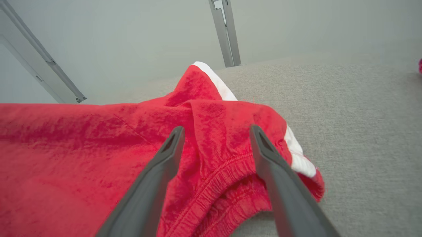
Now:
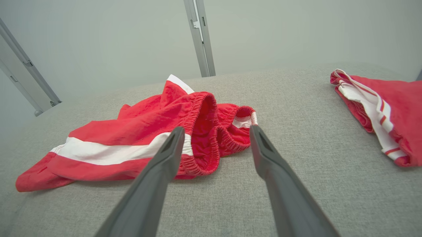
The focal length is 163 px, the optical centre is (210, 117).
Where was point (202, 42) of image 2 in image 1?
[225, 25]
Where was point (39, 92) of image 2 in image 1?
[64, 90]
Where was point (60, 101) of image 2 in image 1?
[85, 98]
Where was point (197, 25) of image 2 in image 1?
[219, 6]
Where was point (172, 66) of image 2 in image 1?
[192, 56]
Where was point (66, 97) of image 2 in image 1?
[89, 93]
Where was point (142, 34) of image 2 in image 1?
[159, 22]
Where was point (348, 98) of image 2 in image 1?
out of view
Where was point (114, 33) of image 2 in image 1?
[129, 23]
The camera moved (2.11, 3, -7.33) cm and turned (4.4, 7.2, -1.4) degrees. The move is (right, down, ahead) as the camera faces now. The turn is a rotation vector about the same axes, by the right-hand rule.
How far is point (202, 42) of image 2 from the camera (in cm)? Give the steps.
In image 1: (225, 25)
Lens distortion: small
With the camera's turn undone = (225, 25) rotated by (-4.4, -7.2, 1.4) degrees = (206, 41)
Parallax in x = 206 - 202 = 4 px, too small to triangulate
Depth by eye ~ 73.7 cm
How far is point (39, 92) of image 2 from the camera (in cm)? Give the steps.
In image 1: (64, 90)
Lens distortion: too large to triangulate
Depth by eye ~ 94.8 cm
